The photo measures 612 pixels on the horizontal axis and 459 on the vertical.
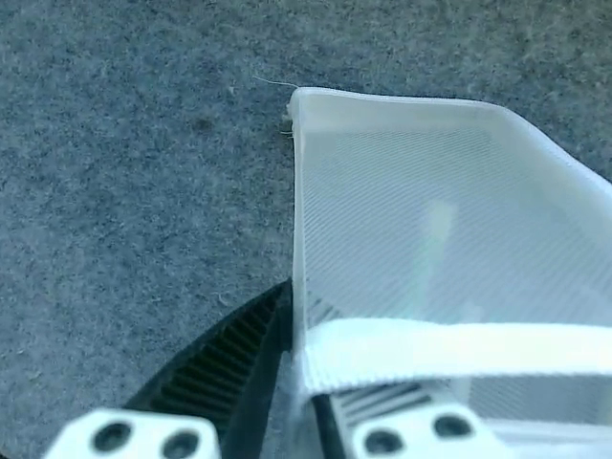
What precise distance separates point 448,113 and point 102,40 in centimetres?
23.3

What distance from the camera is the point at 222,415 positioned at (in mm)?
82

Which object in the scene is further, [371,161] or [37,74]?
[37,74]

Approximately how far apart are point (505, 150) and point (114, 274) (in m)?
0.256

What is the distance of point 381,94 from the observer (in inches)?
10.76

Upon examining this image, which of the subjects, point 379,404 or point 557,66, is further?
point 557,66

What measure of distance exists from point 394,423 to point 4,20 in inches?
14.51

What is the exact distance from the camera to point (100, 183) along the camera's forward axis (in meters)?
0.286

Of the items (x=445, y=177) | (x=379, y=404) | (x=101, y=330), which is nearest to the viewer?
(x=379, y=404)

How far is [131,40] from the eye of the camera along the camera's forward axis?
0.956ft

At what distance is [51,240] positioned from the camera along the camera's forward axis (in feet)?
0.937

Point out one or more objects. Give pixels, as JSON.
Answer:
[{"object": "translucent white mesh pouch", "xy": [430, 220]}]

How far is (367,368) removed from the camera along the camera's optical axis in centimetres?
9.0

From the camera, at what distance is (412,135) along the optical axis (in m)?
0.263

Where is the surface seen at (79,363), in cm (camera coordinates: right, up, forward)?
(-14.4, -8.5, 27.8)

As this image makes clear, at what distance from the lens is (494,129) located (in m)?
0.264

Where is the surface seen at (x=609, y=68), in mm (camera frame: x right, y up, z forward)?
(187, 99, 264)

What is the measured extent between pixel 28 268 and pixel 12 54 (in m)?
0.148
